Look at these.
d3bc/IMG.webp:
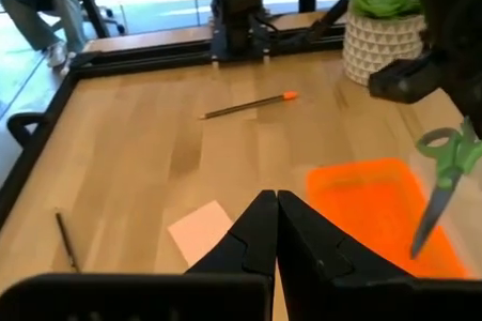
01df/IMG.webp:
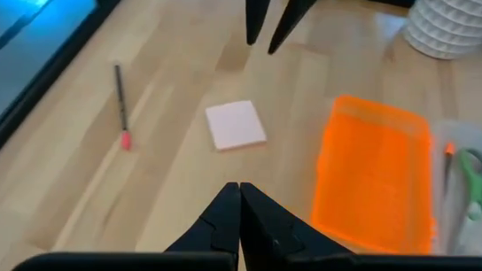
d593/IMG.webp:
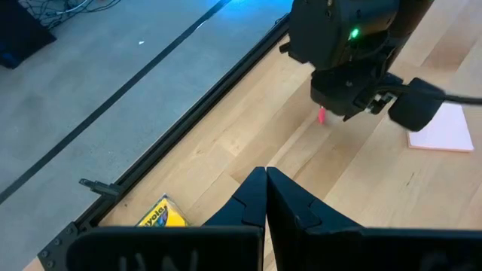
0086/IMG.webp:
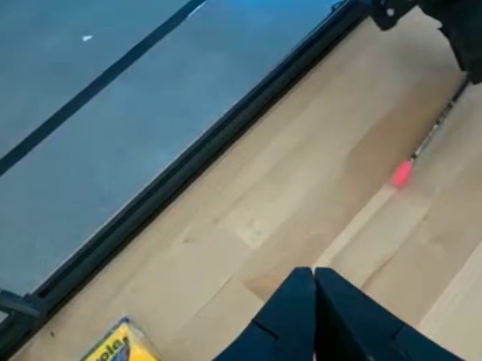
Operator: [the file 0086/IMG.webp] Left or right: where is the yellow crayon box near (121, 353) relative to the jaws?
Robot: Left
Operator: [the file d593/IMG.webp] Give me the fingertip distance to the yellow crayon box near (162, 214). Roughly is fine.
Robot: ~27cm
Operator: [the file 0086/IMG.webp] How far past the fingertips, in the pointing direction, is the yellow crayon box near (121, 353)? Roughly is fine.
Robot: ~18cm
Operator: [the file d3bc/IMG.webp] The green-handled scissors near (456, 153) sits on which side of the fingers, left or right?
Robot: Right
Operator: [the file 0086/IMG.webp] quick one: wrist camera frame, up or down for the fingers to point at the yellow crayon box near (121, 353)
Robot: Down
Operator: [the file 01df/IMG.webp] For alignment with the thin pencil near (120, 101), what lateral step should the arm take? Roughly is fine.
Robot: 16cm to the left
